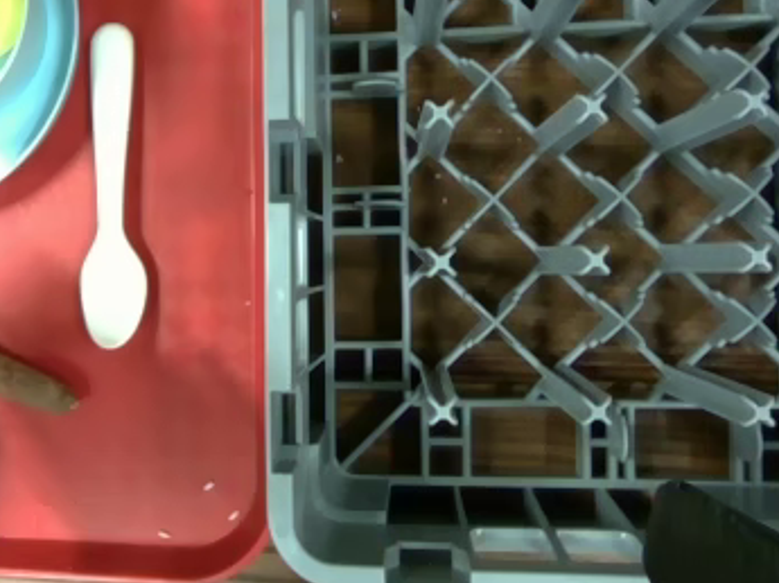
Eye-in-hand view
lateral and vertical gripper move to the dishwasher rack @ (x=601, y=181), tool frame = 14.0 centimetres right / 4.3 centimetres down
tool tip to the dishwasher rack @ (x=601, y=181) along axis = 25.2 centimetres
